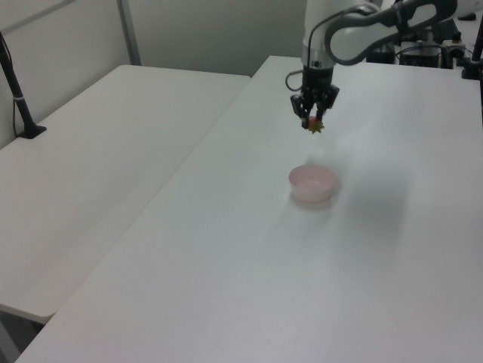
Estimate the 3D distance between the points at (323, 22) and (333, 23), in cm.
7.8
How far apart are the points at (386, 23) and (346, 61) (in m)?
0.109
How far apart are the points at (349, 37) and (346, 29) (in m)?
0.018
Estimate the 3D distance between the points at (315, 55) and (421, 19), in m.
0.259
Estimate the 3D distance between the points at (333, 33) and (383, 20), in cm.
10.1
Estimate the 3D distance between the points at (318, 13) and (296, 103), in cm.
22.5
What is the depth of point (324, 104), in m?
1.186
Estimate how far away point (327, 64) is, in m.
1.079
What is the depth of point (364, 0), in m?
1.005
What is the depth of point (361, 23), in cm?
91.1
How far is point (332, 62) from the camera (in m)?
1.083
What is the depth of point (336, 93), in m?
1.191
